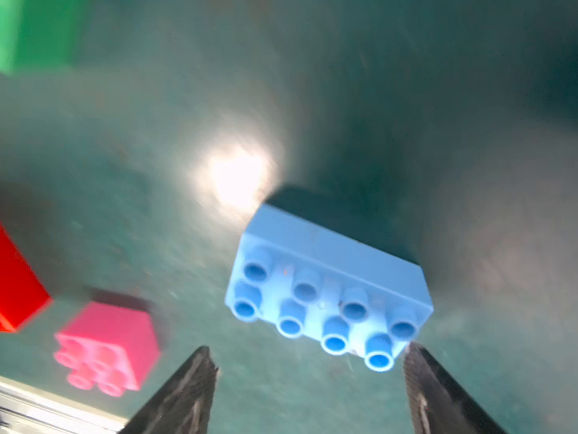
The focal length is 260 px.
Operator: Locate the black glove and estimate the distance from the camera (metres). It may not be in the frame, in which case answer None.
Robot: None
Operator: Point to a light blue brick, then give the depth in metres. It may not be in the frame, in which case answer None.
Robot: (328, 282), 0.087m
